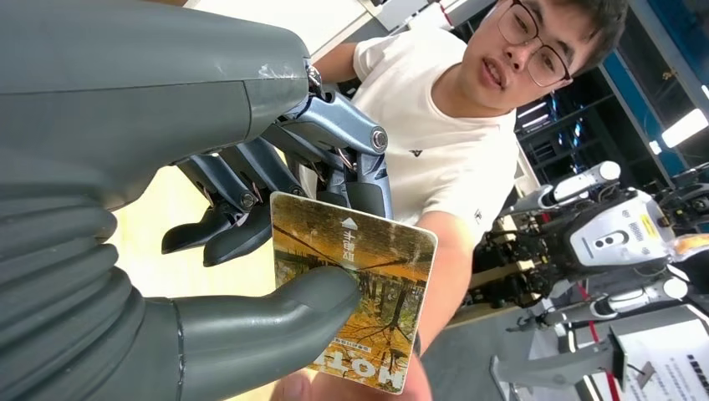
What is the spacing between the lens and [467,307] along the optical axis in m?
2.221
